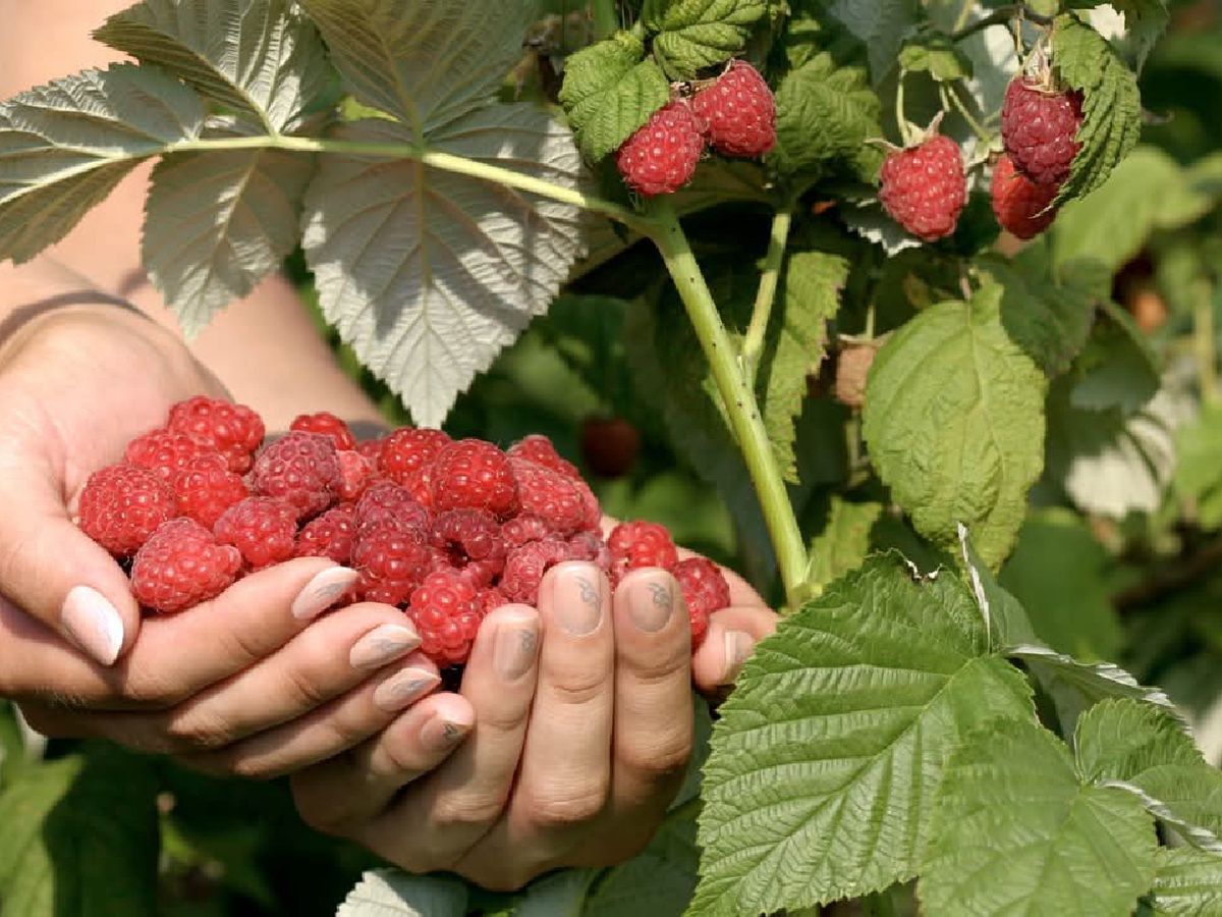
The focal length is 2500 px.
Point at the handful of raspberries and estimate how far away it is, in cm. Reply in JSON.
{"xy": [363, 519], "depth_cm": 48.0}
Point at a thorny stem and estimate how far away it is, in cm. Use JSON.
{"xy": [733, 398], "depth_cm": 47.8}
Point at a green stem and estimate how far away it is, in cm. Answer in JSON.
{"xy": [426, 160], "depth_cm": 49.8}
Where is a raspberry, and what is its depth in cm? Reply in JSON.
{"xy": [182, 567], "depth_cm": 46.9}
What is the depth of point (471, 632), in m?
0.462
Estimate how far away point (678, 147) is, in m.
0.459
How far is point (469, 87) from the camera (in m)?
0.493
